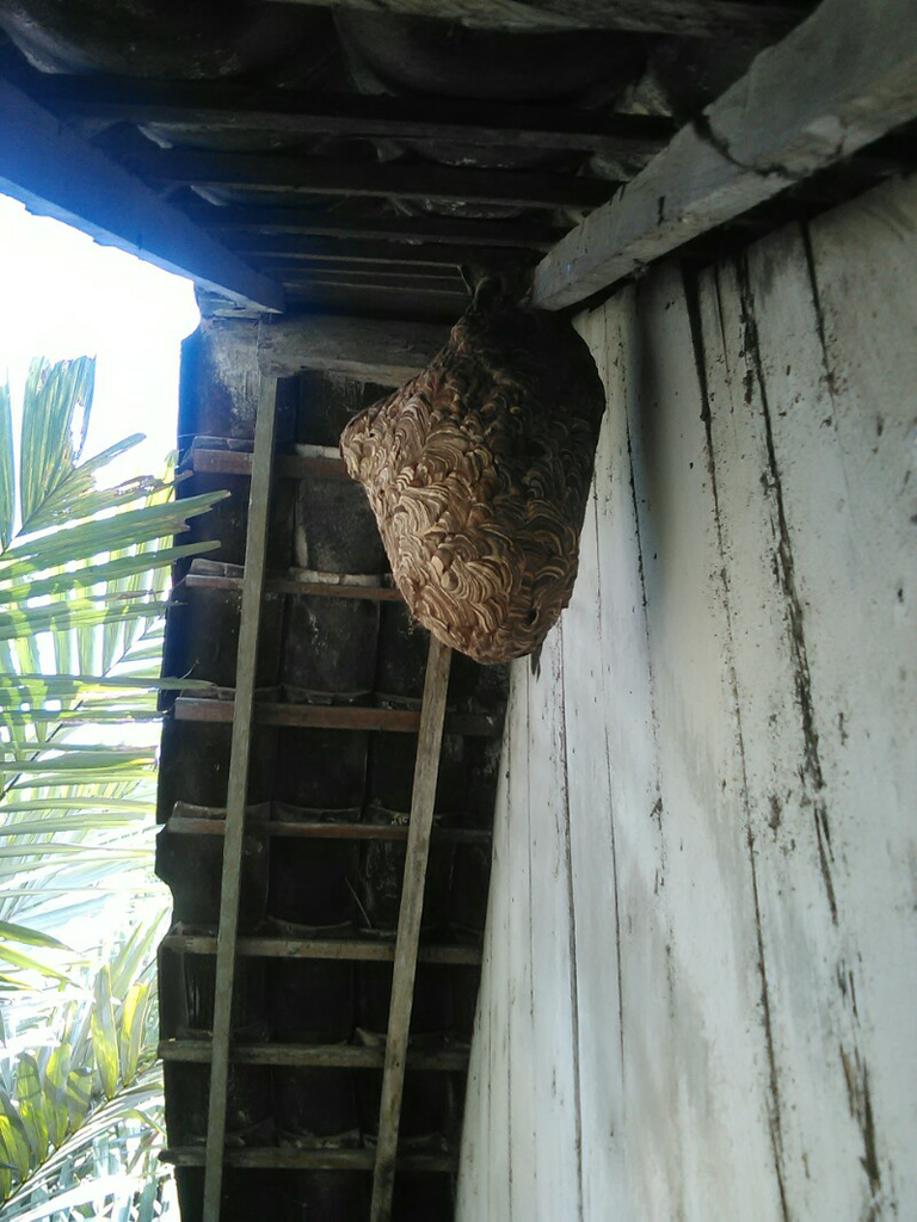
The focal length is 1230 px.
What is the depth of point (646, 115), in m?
1.41
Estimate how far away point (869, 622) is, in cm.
116.0
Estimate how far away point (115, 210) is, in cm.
149.4
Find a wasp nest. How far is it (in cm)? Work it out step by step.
Pixel: (485, 477)
Edges: (466, 650), (499, 291)
Size in pixels = sqrt((499 - 466)^2 + (650 - 291)^2) = 361 px
True size ≈ 46.0 cm
Depth = focal length * true size / size in pixels = 1230 * 46.0 / 361 = 156.7 cm
